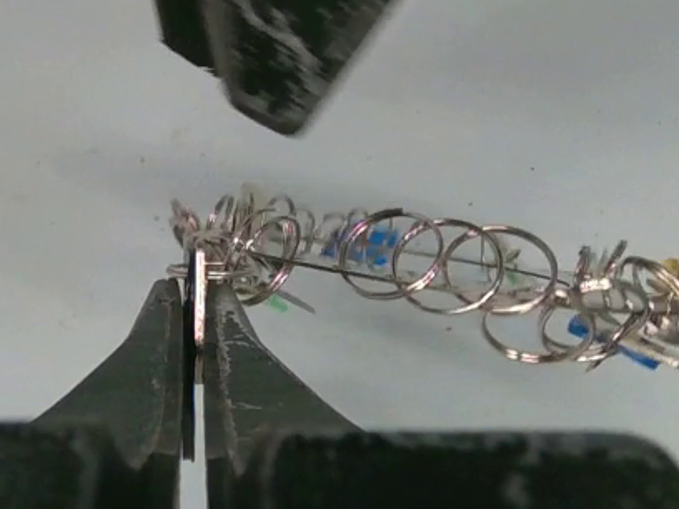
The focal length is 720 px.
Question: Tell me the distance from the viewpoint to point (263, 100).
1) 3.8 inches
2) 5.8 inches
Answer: 1

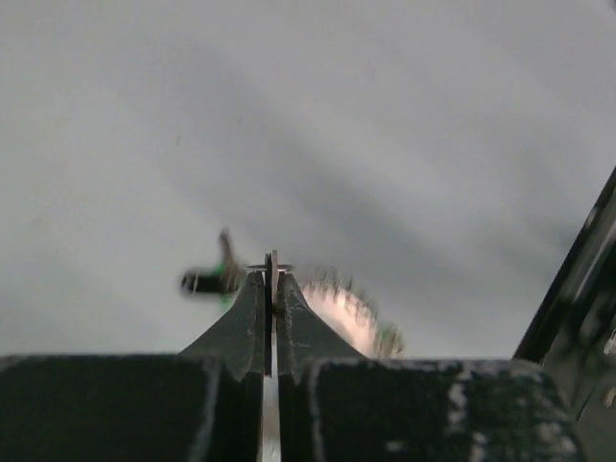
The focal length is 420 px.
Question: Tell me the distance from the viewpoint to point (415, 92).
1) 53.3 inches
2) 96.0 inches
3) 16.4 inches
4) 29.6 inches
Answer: 3

